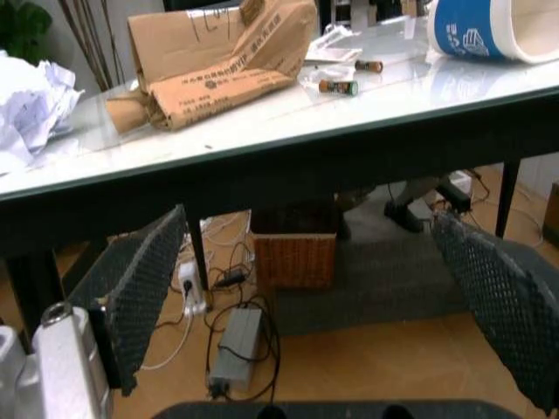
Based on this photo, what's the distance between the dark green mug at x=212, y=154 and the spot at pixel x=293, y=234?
This image doesn't seem to have a dark green mug in it.

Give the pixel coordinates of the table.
x=289, y=152

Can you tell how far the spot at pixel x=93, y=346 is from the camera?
Close to 65 mm.

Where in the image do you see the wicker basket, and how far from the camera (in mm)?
x=293, y=257, 1056 mm

